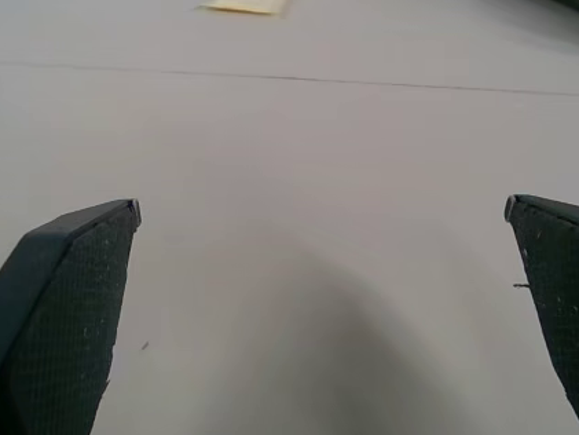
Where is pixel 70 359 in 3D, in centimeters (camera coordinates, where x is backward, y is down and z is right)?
(-7.1, 1.8, -2.8)

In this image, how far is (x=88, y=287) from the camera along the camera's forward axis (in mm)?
78

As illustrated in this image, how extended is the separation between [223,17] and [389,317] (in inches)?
11.71

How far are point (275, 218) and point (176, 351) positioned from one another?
5.9cm

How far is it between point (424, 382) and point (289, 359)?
0.097ft

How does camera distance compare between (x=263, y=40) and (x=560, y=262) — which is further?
(x=263, y=40)

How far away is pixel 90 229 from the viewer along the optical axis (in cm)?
8.1

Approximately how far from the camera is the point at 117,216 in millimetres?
91

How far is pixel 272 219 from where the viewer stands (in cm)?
16.7

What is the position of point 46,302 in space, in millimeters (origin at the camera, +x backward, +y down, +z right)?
(-64, 10, -29)

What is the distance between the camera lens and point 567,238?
82 mm

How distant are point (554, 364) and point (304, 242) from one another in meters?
0.08

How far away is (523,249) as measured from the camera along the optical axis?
0.321ft

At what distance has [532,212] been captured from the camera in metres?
0.09

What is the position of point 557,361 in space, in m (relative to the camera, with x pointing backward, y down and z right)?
(-0.085, 0.022, 0.042)

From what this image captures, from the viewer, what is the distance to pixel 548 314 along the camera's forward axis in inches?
3.50

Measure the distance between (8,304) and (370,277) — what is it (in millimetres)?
100

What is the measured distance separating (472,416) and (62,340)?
0.08 meters

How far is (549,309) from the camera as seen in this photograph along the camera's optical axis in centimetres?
8.8
